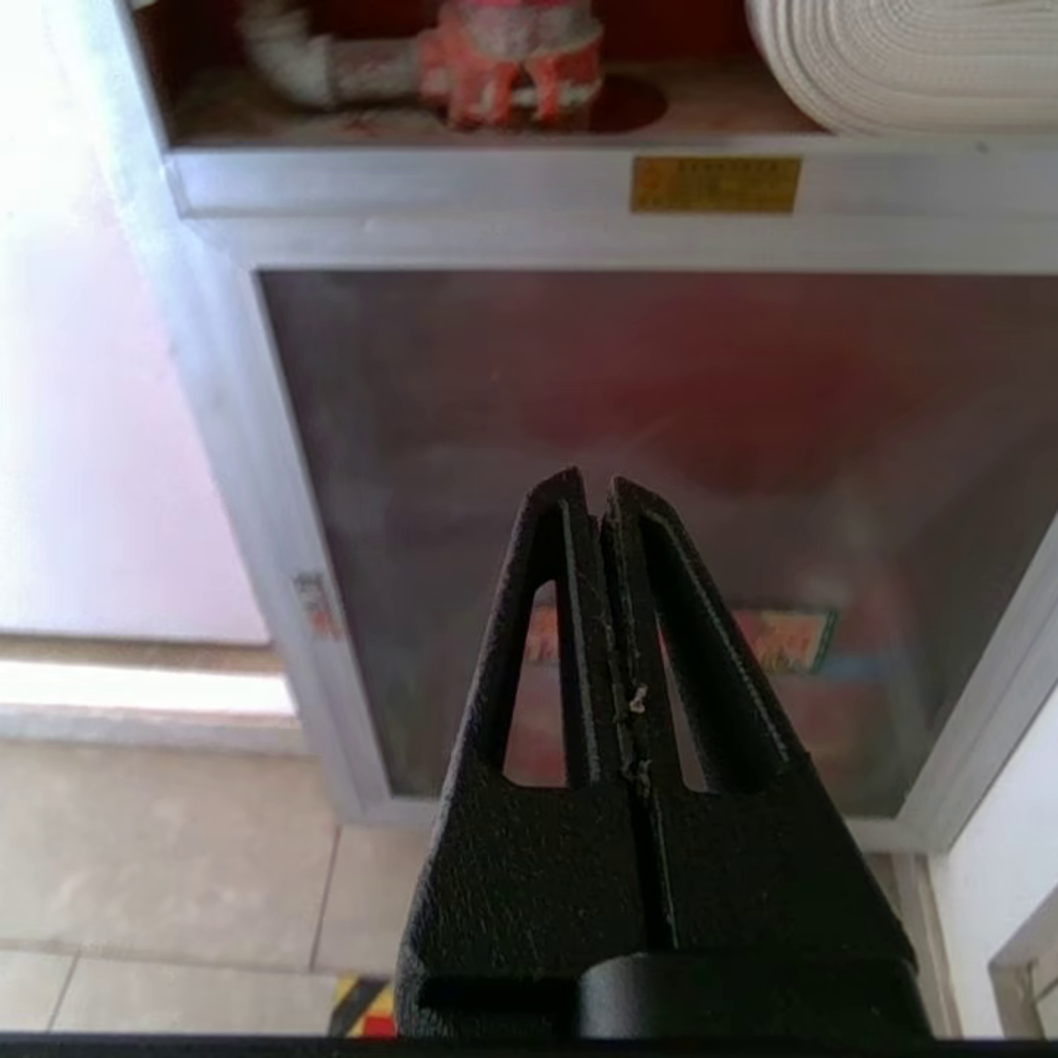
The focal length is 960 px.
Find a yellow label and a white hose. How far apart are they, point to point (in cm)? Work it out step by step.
Yellow label: pixel (678, 185), depth ≈ 52.4 cm
White hose: pixel (900, 68), depth ≈ 50.1 cm
Offset across the image ≈ 12.7 cm
Depth offset = 52.4 - 50.1 = 2.3 cm
Straight-line distance = √(offset across the image² + depth offset²) = √(12.7² + 2.3²) = 12.9 cm
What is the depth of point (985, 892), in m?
0.960
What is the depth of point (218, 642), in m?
1.244
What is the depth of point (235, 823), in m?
1.283
